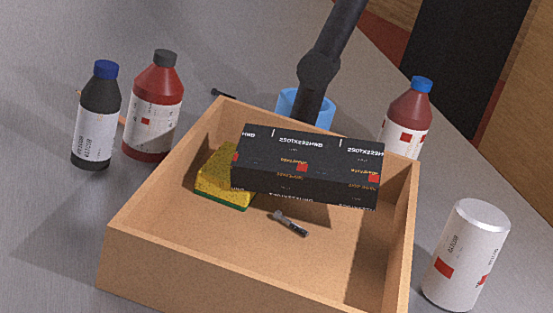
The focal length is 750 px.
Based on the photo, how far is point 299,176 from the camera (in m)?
0.898

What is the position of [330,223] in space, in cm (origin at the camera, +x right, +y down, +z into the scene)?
(7.1, 8.7, 98.3)

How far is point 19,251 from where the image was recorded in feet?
2.518

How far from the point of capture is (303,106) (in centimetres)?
111.0

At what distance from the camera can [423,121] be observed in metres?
1.087

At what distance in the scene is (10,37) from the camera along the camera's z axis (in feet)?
4.113

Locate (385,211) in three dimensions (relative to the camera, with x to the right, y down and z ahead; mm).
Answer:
(153, 77, 1052)

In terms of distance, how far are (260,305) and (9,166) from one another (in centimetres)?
38.5

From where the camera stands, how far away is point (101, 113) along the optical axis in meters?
0.907

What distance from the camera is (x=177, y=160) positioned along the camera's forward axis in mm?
890

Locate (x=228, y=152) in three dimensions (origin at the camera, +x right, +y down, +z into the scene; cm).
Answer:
(-6.5, -0.5, 100.7)

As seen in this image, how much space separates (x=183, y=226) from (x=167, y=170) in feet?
0.240

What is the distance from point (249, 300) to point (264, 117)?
1.307 ft

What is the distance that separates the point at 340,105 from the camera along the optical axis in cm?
137.7

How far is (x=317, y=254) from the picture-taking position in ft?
2.976
